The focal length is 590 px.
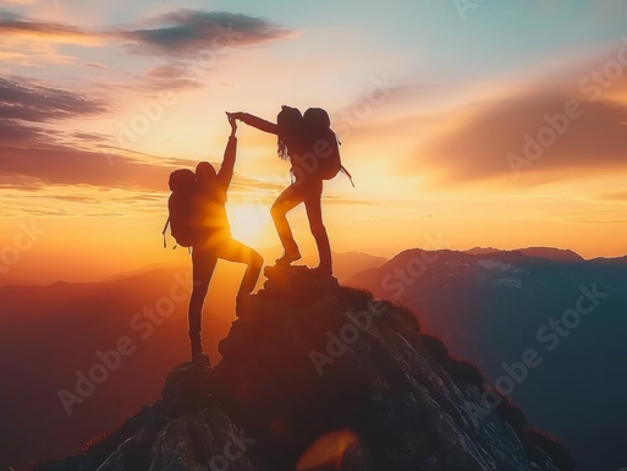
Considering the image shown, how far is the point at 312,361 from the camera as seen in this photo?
1496 cm

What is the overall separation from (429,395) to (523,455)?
502cm

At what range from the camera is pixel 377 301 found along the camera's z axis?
18047 millimetres

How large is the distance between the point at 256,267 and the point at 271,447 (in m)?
4.65

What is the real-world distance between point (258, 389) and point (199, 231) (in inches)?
169

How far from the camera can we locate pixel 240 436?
13545 mm

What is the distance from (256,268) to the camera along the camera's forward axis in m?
15.9

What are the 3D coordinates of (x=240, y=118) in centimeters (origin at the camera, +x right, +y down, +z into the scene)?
(-183, -281, 1455)

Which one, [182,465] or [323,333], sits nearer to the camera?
[182,465]

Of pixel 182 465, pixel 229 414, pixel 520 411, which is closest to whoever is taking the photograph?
pixel 182 465

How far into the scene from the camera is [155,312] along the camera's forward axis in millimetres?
25846

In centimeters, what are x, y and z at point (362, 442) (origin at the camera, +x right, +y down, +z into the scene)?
(112, 494, 1402)

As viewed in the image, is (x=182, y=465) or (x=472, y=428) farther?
(x=472, y=428)

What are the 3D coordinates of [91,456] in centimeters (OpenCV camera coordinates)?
(-608, 608, 1524)

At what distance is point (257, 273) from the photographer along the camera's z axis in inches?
631

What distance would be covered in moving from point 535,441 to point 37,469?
1667cm

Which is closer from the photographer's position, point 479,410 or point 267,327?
point 267,327

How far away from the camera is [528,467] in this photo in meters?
18.2

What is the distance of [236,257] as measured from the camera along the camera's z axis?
1546cm

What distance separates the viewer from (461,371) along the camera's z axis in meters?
21.0

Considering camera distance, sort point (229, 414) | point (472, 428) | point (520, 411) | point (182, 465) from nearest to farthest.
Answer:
point (182, 465) → point (229, 414) → point (472, 428) → point (520, 411)

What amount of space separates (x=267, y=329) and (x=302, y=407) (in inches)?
94.2

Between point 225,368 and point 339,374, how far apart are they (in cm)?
306
